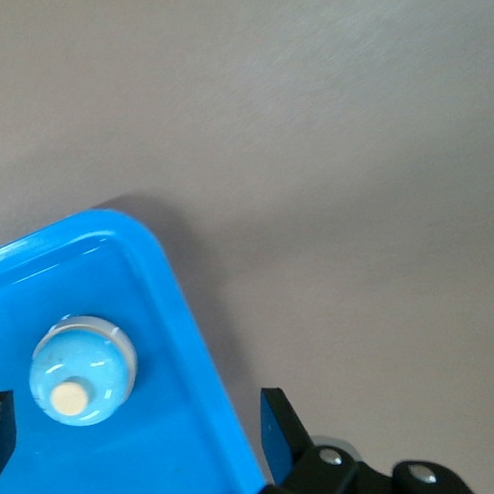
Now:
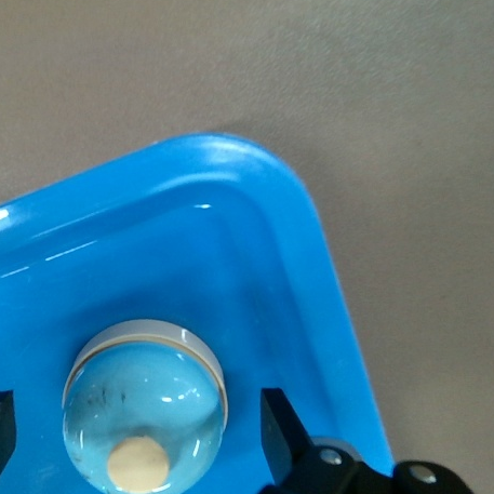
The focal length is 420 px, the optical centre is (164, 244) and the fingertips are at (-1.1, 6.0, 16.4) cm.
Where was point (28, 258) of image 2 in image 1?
[8, 281]
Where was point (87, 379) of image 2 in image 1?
[42, 351]
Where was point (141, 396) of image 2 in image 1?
[72, 360]
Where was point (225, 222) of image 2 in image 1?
[122, 255]
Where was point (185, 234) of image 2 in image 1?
[103, 262]
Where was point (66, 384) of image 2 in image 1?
[33, 356]
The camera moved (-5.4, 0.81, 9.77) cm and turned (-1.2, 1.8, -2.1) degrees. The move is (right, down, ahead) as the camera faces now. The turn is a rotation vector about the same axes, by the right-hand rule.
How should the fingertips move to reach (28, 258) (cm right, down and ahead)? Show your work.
Same point in image 1: (8, 281)
Lens distortion: small
With the camera's turn undone = (8, 281) rotated by (1.2, -1.8, 2.1) degrees = (-8, 267)
Disparity in x = -8 - 28 = -36 px
Pixels from centre = -8 - 164 = -172 px
Depth = (focal length × move right - pixels from centre × move ahead) / disparity = (420 × (-5.4) - (-172) × 9.77) / (-36) = (-2268 - (-1680.44)) / (-36) = -587.56 / (-36) = 16.3 cm
Right of the camera = (x - centre x) × depth / focal length = (28 - 164) × 16.3 / 420 = -5.3 cm
Down from the camera = (y - centre y) × depth / focal length = (258 - 244) × 16.3 / 420 = 0.5 cm
From the fingertips = (right, down, depth) - fingertips = (-5.3, 0.5, 16.3) - (-1.1, 6.0, 16.4) = (-4.2, -5.5, -0.1) cm
Would the fingertips close on that exact spot? no
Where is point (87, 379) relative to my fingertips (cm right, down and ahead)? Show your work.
Same point in image 1: (42, 351)
Lens distortion: small
With the camera's turn undone = (42, 351) rotated by (1.2, -1.8, 2.1) degrees = (24, 338)
Disparity in x = 24 - 87 = -63 px
Pixels from centre = 24 - 164 = -140 px
Depth = (focal length × move right - pixels from centre × move ahead) / disparity = (420 × (-5.4) - (-140) × 9.77) / (-63) = (-2268 - (-1367.8)) / (-63) = -900.2 / (-63) = 14.3 cm
Right of the camera = (x - centre x) × depth / focal length = (87 - 164) × 14.3 / 420 = -2.6 cm
Down from the camera = (y - centre y) × depth / focal length = (379 - 244) × 14.3 / 420 = 4.6 cm
From the fingertips = (right, down, depth) - fingertips = (-2.6, 4.6, 14.3) - (-1.1, 6.0, 16.4) = (-1.5, -1.4, -2.1) cm
Would the fingertips close on that exact spot? maybe
